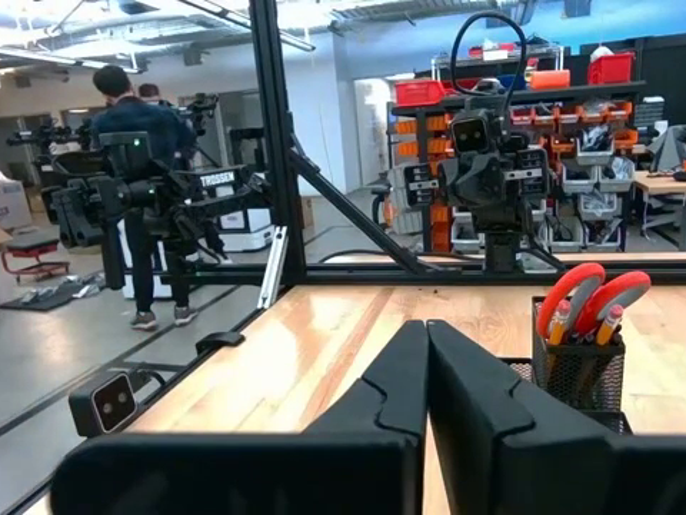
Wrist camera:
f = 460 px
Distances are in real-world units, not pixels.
How far is pixel [592, 36] away from pixel [515, 384]? Answer: Straight line: 4694 mm.
Of pixel [77, 326] and pixel [515, 384], which has the smaller depth? Answer: pixel [515, 384]
Is pixel [592, 36] located more distant from the camera compared to pixel [588, 123]? Answer: yes
